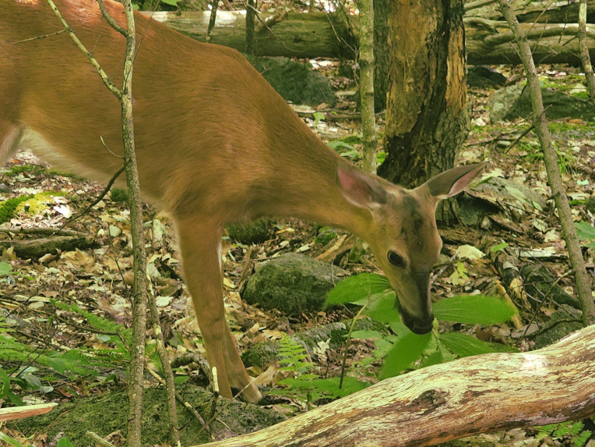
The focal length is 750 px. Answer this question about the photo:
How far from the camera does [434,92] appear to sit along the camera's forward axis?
223 inches

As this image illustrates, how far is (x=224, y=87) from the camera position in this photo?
15.6ft

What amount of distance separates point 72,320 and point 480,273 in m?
2.92

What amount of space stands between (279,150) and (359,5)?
1.30m

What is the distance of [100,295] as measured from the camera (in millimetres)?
5269

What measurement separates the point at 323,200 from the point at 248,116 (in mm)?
715

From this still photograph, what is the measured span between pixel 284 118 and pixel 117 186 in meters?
1.62

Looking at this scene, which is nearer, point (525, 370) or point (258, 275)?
point (525, 370)

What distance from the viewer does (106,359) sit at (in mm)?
3931

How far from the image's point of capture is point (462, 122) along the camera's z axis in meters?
5.83

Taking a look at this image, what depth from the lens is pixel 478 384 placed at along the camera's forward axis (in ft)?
7.27

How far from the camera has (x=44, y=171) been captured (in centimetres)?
771

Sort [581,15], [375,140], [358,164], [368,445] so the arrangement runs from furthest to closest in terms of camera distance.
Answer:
[358,164]
[375,140]
[581,15]
[368,445]

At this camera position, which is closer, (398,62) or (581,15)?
(581,15)

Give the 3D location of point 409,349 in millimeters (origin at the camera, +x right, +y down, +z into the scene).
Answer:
(428, 485, 2996)

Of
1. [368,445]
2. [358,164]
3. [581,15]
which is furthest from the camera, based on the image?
[358,164]

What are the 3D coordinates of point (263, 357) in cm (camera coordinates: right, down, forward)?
(-21, 82, 465)

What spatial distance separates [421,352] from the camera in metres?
3.00

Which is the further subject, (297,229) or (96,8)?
(297,229)

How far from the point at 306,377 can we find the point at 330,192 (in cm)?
162

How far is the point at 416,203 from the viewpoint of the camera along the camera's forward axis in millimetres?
4341

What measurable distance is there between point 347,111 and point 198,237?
4955mm

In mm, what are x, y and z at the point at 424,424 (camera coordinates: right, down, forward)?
(341, 546, 2115)
